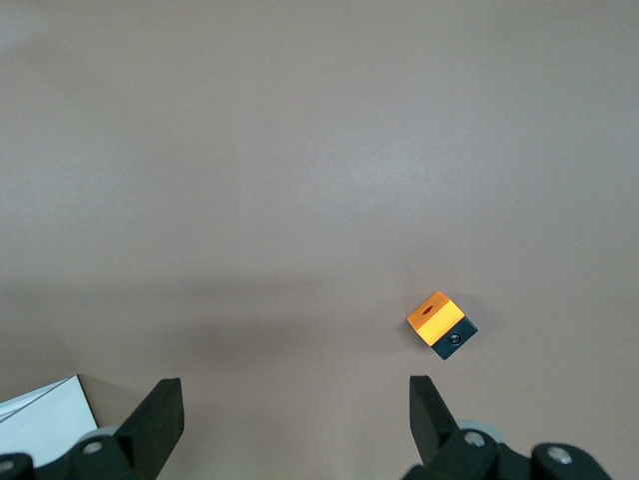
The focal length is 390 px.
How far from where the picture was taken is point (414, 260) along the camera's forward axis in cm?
65.4

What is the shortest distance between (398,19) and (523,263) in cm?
45.3

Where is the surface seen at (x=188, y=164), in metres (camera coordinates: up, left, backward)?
(0.130, 0.225, -0.649)

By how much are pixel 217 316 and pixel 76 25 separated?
21.15 inches

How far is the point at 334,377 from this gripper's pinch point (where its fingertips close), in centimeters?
54.1

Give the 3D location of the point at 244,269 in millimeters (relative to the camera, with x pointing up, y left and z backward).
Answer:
(-48, 133, -661)

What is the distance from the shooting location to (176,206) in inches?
25.78

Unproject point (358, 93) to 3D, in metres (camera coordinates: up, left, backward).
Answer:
(0.243, -0.061, -0.633)

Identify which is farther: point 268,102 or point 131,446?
point 268,102

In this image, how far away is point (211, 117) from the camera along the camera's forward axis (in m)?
0.641

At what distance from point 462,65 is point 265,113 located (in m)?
0.333

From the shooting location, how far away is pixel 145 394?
68.1 centimetres

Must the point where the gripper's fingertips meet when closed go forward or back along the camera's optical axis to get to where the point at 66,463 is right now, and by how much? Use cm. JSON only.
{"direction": "back", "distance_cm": 6.1}

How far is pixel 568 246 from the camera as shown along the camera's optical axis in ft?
2.120

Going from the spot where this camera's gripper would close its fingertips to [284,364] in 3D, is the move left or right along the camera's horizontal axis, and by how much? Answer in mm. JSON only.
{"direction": "left", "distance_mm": 55}

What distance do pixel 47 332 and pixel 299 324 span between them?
446mm

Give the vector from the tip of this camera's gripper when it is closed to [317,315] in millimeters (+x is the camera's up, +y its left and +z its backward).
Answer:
(-67, -2, -502)

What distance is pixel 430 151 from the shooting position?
0.639 m

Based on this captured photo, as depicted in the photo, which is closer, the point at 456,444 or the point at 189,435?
the point at 456,444

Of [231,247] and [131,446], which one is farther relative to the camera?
[231,247]

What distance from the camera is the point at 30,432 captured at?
54.5 cm

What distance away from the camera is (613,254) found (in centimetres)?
64.5

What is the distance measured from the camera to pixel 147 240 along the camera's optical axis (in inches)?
26.00

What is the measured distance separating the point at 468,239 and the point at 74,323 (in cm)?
69.9

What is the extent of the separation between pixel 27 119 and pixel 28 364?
427 millimetres
